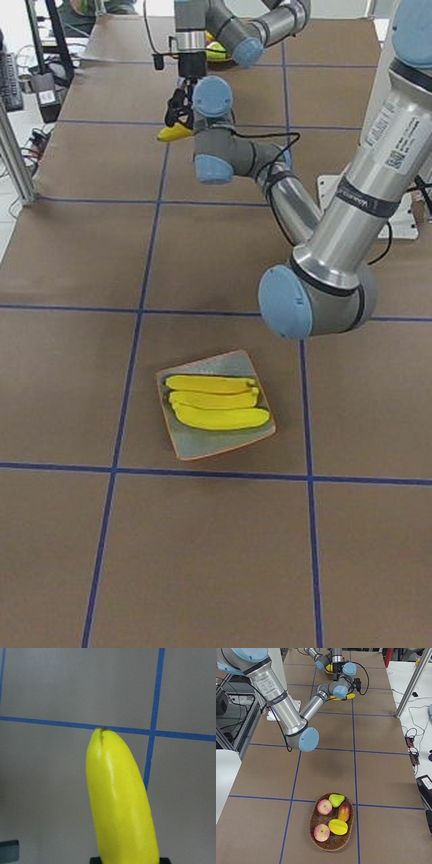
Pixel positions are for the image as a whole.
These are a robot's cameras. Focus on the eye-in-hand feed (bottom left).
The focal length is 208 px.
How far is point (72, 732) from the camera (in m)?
0.430
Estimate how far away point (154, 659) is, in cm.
35.8
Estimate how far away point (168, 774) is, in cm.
34.8
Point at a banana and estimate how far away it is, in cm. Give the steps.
Pixel: (120, 810)
Opposite edges: (90, 802), (146, 793)
Apparent span = sqrt((146 - 90)^2 + (802 - 793)^2) = 57 px
True span ≈ 4.0 cm
Distance = focal length * true span / apparent span = 208 * 4.0 / 57 = 14.6 cm
